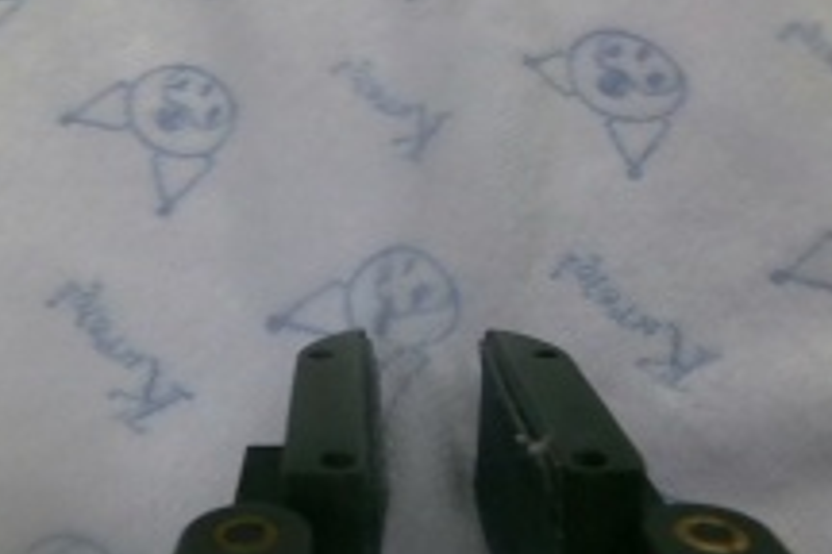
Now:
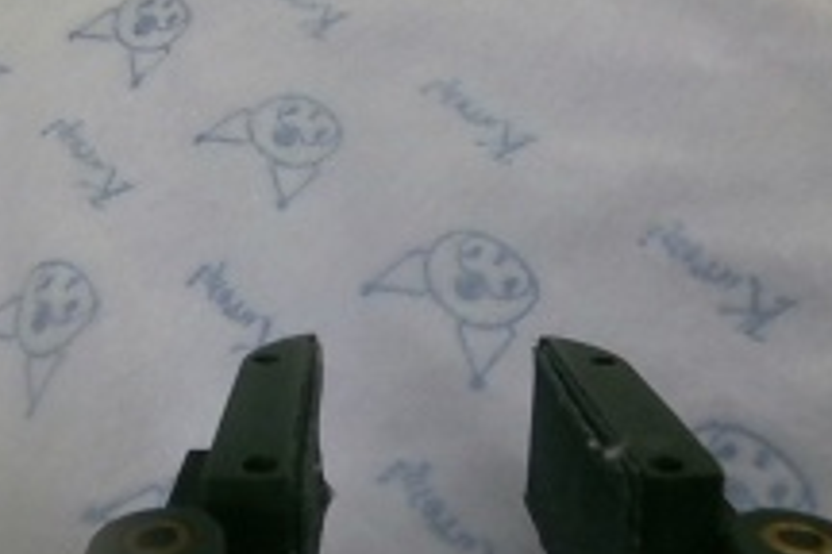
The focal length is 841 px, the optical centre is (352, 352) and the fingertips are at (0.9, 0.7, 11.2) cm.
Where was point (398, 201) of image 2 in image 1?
[305, 212]
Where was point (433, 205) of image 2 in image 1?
[346, 220]
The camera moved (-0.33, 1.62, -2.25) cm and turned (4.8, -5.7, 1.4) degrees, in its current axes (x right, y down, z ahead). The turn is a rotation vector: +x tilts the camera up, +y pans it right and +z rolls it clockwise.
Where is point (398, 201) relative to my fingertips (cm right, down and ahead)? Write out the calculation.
Match in image 1: (305, 212)
Lens distortion: small
Corrected for the turn = (305, 212) rotated by (-4.8, 5.7, -1.4) degrees = (386, 284)
Disparity in y = 284 - 201 = 83 px
Pixels from centre = 284 - 352 = -68 px
Depth = (focal length * move down - pixels from centre * move ahead) / disparity = (841 * 1.62 - (-68) * (-2.25)) / 83 = (1362.42 - 153) / 83 = 1209.42 / 83 = 14.6 cm
Right of the camera = (x - centre x) * depth / focal length = (398 - 352) * 14.6 / 841 = 0.8 cm
Down from the camera = (y - centre y) * depth / focal length = (201 - 352) * 14.6 / 841 = -2.6 cm
Offset = (right, down, depth) - fingertips = (0.8, -2.6, 14.6) - (0.9, 0.7, 11.2) = (-0.1, -3.3, 3.4) cm
Between the fingers? no
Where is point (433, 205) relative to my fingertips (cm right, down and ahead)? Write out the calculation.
Match in image 1: (346, 220)
Lens distortion: small
Corrected for the turn = (346, 220) rotated by (-4.8, 5.7, -1.4) degrees = (427, 290)
Disparity in y = 290 - 205 = 85 px
Pixels from centre = 290 - 352 = -62 px
Depth = (focal length * move down - pixels from centre * move ahead) / disparity = (841 * 1.62 - (-62) * (-2.25)) / 85 = (1362.42 - 139.5) / 85 = 1222.92 / 85 = 14.4 cm
Right of the camera = (x - centre x) * depth / focal length = (433 - 352) * 14.4 / 841 = 1.4 cm
Down from the camera = (y - centre y) * depth / focal length = (205 - 352) * 14.4 / 841 = -2.5 cm
Offset = (right, down, depth) - fingertips = (1.4, -2.5, 14.4) - (0.9, 0.7, 11.2) = (0.5, -3.2, 3.2) cm
Between the fingers? no
